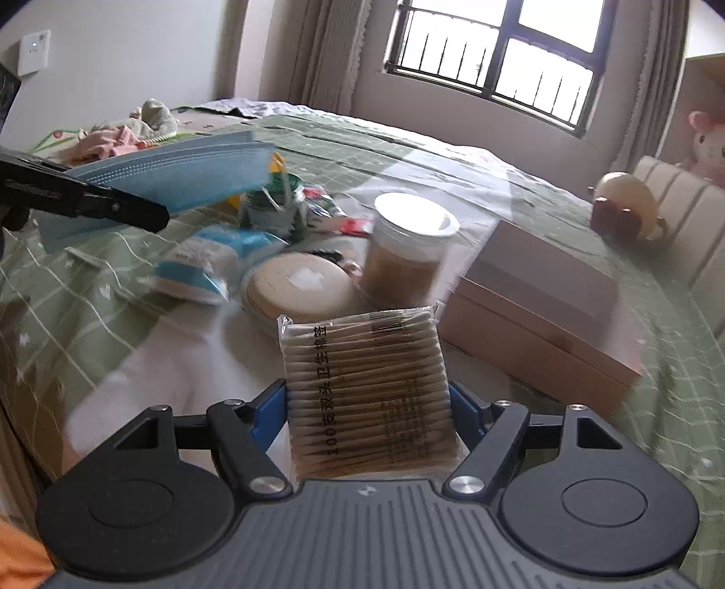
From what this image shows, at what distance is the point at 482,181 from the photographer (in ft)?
2.656

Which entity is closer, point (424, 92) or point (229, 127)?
point (229, 127)

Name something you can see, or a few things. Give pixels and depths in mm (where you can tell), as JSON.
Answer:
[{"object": "blue masks", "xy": [181, 177], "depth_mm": 191}, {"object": "pink lidded box", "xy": [544, 290], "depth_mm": 325}, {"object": "white lid", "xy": [415, 214], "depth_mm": 288}, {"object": "round wooden-lidded container", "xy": [295, 281], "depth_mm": 269}, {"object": "green checked bedspread", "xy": [68, 281]}, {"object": "plush toy", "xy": [625, 204], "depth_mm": 705}]

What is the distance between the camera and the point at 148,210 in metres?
0.176

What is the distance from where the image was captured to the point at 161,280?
0.257 m

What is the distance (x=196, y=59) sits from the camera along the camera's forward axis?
117.7 cm

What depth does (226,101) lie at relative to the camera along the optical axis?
1.300 m

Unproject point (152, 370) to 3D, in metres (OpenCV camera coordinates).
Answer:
(-0.158, 0.046, 0.210)

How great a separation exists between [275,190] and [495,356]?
0.880 ft

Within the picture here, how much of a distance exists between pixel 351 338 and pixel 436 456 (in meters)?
0.053

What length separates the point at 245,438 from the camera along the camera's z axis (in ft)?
0.233

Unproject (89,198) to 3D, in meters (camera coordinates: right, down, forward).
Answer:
(-0.153, -0.060, 0.131)

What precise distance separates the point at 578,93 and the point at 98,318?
7.994 feet

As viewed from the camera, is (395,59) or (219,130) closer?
(219,130)

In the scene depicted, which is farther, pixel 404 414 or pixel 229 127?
pixel 229 127

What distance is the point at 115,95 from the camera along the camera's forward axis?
90.8 cm

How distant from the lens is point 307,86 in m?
1.944

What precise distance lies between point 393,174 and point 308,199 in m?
0.319
